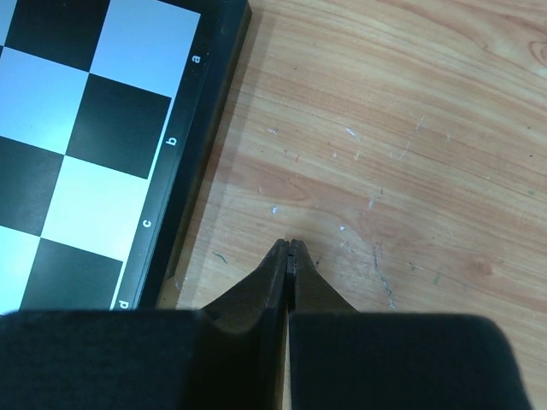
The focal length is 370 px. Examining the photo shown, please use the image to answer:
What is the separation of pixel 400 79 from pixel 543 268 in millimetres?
103

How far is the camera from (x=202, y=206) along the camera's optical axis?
15.5 cm

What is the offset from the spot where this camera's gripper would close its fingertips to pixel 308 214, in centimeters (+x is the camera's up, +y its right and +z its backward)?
(1.5, 0.8, -0.4)

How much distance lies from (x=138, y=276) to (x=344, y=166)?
92mm

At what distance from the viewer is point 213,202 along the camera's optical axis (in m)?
0.155

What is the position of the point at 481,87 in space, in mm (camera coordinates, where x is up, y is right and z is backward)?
(50, 89, -148)

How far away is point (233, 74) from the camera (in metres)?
0.153

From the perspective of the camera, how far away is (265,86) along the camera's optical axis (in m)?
0.153

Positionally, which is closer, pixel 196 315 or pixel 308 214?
pixel 196 315

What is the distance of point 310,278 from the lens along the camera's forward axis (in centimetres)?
10.1

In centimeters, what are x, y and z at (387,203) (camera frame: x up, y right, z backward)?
(0.1, 4.8, -15.2)

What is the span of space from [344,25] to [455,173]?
0.078 meters

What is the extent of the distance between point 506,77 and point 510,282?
3.48 inches

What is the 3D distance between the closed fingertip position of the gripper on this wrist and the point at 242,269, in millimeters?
23

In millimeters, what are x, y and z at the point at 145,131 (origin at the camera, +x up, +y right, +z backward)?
(28, -48, -143)

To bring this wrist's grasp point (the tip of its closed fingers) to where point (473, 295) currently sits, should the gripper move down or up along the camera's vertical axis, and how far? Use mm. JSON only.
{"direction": "down", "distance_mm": 21}

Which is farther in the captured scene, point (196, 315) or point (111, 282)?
point (111, 282)

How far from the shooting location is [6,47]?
14.0 cm

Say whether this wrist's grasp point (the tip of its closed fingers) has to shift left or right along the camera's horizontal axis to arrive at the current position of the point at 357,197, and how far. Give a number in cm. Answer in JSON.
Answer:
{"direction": "right", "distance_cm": 2.8}

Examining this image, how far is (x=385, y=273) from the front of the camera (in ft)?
0.501

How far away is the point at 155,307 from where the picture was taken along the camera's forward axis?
0.149 meters

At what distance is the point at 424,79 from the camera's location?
149mm

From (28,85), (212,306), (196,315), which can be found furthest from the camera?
(28,85)

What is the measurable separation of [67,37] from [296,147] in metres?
0.093

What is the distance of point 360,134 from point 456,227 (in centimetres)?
5.7

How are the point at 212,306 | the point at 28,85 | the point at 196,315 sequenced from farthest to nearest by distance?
the point at 28,85, the point at 212,306, the point at 196,315
